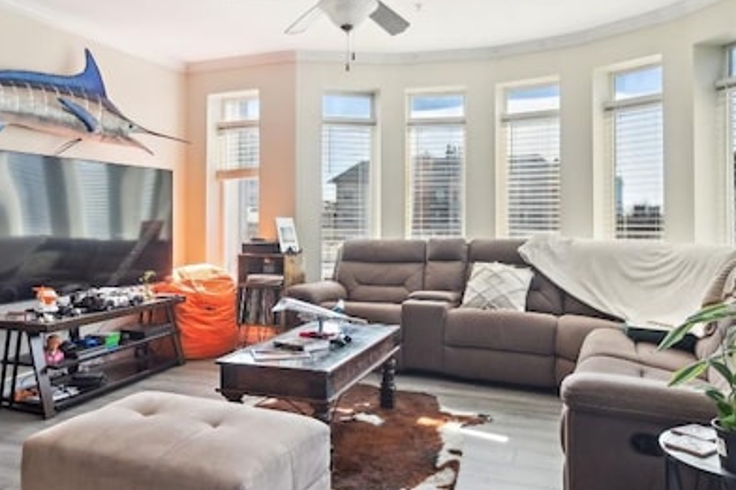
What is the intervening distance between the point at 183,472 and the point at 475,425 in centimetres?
208

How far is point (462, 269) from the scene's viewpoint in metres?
4.90

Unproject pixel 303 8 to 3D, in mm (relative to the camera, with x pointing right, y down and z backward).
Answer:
(-501, -1811, -4057)

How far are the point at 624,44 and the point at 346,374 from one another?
3710mm

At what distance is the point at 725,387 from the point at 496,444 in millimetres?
1145

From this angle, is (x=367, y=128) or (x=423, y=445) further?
(x=367, y=128)

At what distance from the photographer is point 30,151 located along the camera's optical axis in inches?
150

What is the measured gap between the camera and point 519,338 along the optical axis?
4007mm

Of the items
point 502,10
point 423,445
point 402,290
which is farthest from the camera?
point 402,290

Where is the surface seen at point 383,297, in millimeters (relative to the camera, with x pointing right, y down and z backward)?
(132, 466, -4901)

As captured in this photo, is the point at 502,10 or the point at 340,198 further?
the point at 340,198

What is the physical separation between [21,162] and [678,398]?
3884mm

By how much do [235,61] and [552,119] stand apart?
3.12 metres

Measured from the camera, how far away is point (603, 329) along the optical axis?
3691mm

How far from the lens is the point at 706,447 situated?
5.19 feet

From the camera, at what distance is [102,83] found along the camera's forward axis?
411 centimetres

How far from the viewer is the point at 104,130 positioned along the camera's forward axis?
412 cm

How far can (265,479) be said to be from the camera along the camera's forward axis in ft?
5.36

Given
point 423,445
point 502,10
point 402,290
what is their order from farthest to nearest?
point 402,290, point 502,10, point 423,445

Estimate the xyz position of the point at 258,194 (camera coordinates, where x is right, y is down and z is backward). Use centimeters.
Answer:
(-112, -52, -540)

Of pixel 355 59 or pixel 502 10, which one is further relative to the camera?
pixel 355 59

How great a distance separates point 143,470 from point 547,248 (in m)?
3.74

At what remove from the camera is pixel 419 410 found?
11.4 ft
